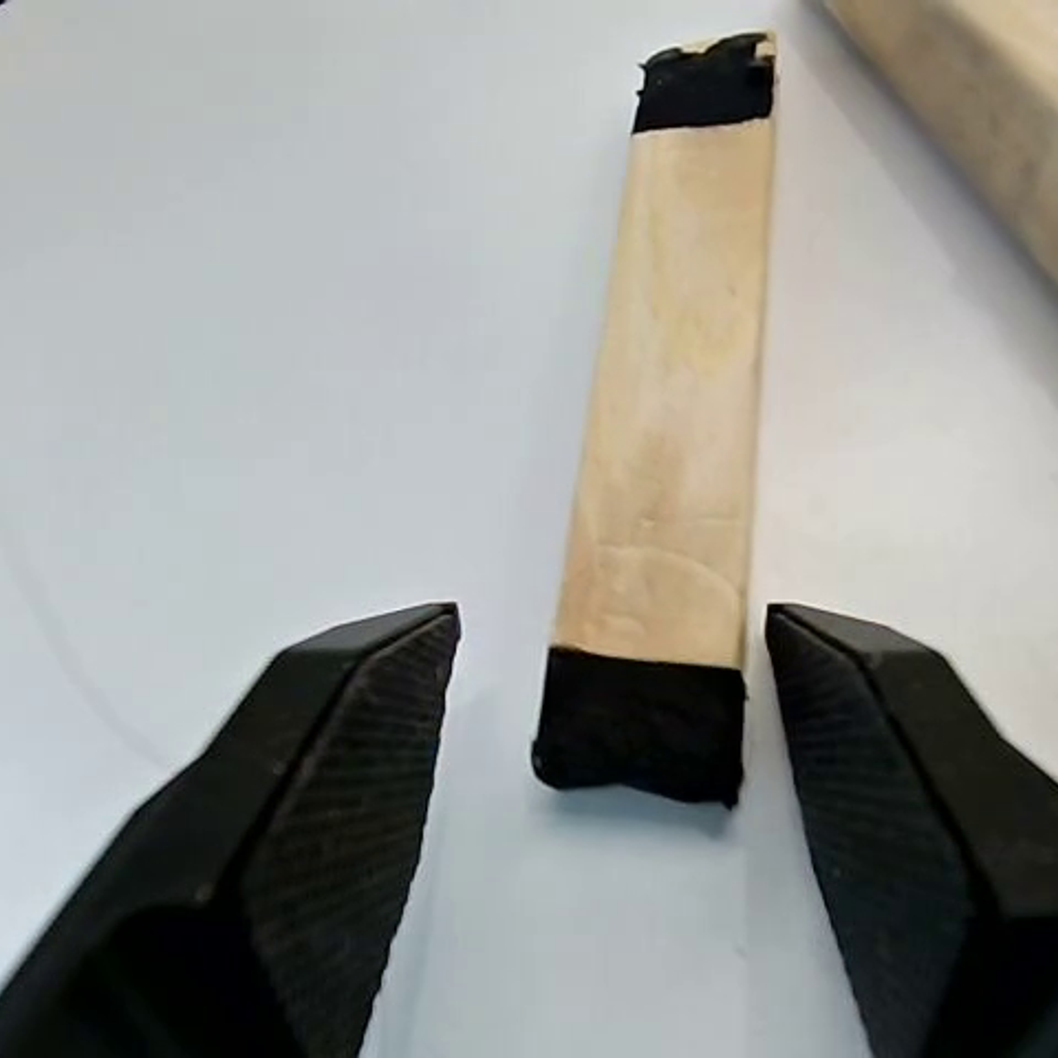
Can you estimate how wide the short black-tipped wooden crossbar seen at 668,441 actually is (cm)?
2.7 cm

